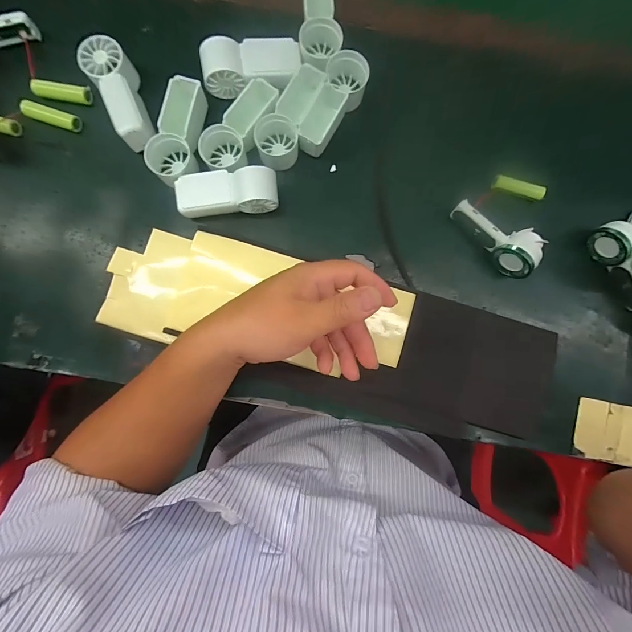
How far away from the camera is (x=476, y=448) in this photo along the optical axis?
3.097 feet

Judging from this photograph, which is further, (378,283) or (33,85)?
(33,85)

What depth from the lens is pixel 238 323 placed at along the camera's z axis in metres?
0.231

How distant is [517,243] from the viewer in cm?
30.0

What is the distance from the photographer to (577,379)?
330 millimetres

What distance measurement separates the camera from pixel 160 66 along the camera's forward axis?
1.082ft

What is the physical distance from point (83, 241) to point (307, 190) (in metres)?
0.226

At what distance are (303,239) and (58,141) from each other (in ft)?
0.856

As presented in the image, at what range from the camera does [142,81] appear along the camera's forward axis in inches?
12.65

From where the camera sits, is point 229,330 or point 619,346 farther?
point 619,346

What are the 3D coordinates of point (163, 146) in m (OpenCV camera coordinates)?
(-0.149, -0.165, 0.317)

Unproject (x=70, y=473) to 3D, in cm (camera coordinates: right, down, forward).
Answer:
(-19.3, 12.4, 25.7)

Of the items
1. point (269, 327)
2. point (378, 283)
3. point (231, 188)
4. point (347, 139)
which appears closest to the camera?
point (269, 327)

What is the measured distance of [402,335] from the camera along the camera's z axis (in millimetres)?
318

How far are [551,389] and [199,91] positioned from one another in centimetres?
44.6

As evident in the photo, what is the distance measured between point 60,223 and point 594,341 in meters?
0.547

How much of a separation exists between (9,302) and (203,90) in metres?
0.281

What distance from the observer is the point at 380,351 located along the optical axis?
12.49 inches

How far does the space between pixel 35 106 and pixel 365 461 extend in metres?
0.472

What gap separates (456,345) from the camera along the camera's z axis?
32.5cm

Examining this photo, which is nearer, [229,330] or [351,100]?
[229,330]

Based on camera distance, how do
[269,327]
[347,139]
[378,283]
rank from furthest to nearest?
1. [347,139]
2. [378,283]
3. [269,327]

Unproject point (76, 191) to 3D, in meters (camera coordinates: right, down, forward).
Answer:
(-0.237, -0.123, 0.322)
